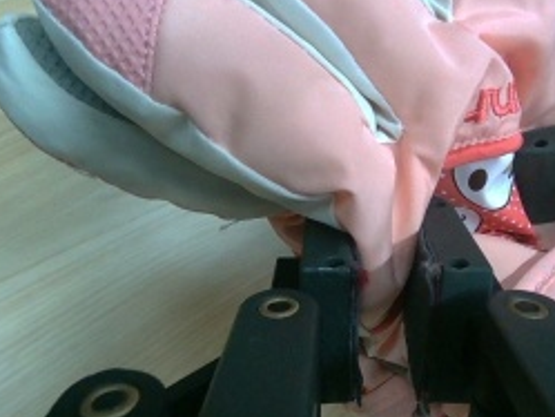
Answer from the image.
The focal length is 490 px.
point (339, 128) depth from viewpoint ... 78 mm
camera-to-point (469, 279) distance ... 71 mm
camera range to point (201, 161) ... 82 mm
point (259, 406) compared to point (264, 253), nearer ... point (259, 406)
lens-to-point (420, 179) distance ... 85 mm
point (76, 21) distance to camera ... 73 mm
